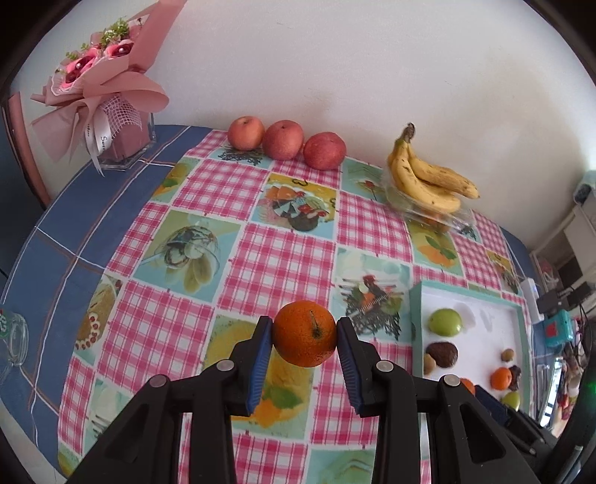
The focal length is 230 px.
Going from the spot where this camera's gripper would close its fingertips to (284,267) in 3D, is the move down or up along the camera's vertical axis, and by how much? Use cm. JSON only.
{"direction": "up", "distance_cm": 2.9}

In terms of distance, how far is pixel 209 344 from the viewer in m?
0.211

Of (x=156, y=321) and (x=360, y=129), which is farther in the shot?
(x=360, y=129)

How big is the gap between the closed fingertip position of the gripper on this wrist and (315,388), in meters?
0.123

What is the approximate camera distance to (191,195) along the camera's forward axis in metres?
0.305

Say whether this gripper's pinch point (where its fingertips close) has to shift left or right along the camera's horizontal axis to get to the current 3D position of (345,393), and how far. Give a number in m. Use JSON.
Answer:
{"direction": "right", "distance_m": 0.046}

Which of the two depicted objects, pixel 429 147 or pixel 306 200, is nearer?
pixel 306 200

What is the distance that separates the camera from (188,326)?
0.706ft

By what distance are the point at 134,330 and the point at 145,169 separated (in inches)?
11.63

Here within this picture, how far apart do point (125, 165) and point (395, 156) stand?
0.496 metres

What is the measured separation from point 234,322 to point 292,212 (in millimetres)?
172

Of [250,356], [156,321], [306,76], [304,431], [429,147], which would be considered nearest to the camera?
[250,356]

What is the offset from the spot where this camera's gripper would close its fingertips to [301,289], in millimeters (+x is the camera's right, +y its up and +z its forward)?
(0, 2, 136)

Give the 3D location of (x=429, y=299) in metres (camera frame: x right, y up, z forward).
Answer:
(0.183, -0.054, 0.289)

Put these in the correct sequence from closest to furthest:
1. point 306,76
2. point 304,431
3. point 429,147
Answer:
point 304,431 < point 306,76 < point 429,147

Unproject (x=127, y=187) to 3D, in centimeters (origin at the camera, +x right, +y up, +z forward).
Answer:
(-30.1, 13.0, 29.6)

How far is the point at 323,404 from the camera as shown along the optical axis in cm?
20.1

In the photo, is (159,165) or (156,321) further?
(159,165)

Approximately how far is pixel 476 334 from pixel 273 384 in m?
0.316

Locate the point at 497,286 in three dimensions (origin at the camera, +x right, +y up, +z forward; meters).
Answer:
(0.395, -0.049, 0.334)

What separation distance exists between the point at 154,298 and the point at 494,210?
0.771 m

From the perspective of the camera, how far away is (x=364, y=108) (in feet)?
1.190

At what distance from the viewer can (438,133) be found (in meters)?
0.362

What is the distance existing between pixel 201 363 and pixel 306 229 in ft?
0.697

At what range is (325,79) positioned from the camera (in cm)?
32.8

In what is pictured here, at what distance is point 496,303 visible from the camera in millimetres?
295

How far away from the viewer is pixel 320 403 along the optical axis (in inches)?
7.92
